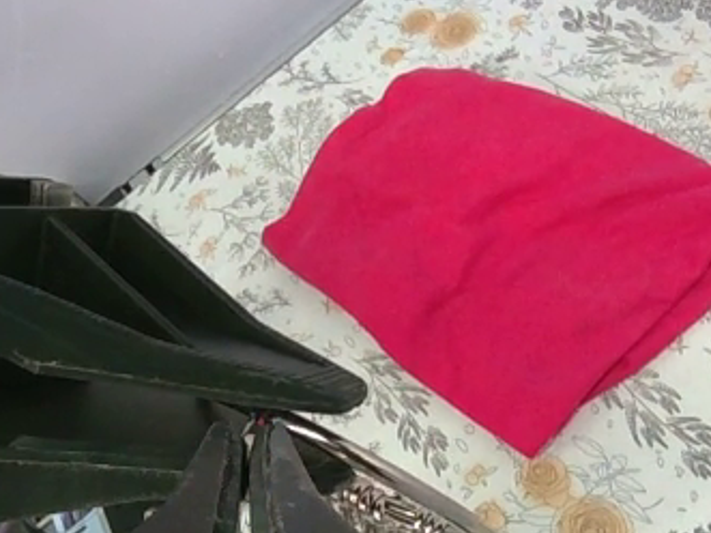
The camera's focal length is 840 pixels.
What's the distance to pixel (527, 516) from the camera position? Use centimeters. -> 48.8 cm
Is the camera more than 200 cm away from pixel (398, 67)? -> no
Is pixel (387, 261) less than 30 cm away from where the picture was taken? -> no
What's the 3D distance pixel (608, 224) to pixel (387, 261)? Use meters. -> 0.144 m
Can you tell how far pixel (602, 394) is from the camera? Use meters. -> 0.509 m
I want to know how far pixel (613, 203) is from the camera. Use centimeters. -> 55.4 cm
